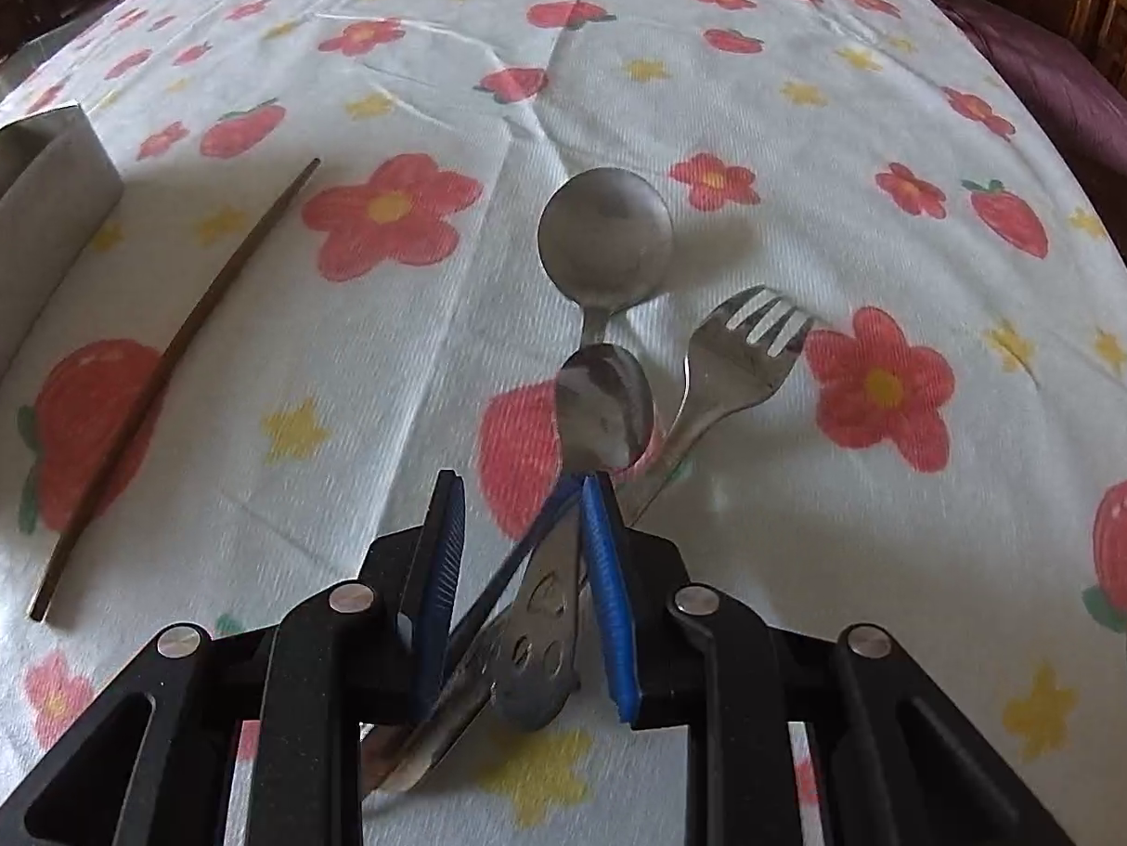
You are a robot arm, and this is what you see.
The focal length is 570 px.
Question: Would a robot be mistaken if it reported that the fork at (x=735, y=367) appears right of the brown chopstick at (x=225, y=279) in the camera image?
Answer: No

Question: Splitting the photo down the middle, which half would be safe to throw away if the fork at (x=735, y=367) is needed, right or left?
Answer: Left

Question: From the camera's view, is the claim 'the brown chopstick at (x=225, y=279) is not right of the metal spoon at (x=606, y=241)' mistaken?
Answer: No

